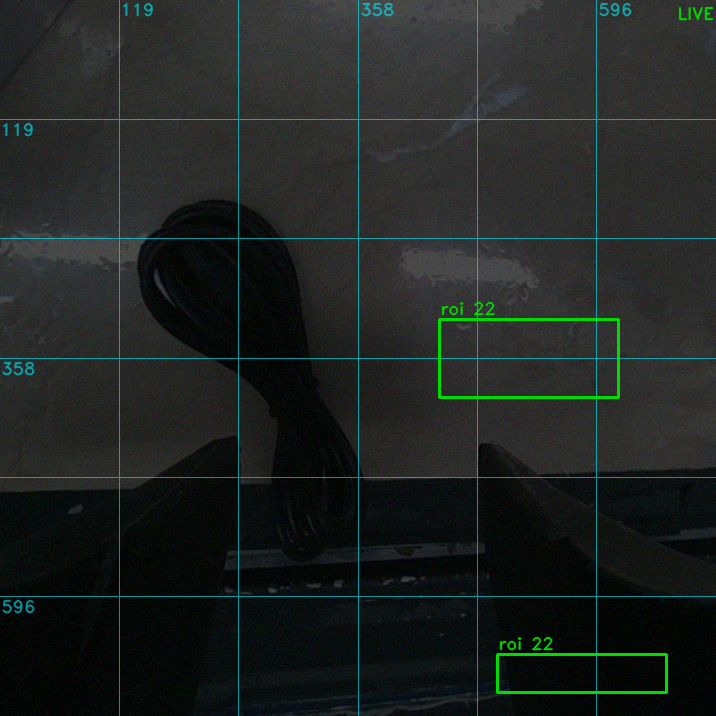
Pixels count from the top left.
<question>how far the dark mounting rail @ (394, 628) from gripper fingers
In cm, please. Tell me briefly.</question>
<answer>The dark mounting rail @ (394, 628) is 10.8cm away.</answer>
